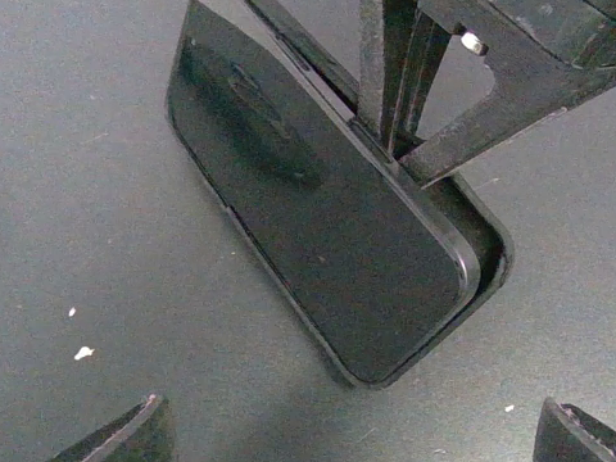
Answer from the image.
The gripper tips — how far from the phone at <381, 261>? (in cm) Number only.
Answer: 6
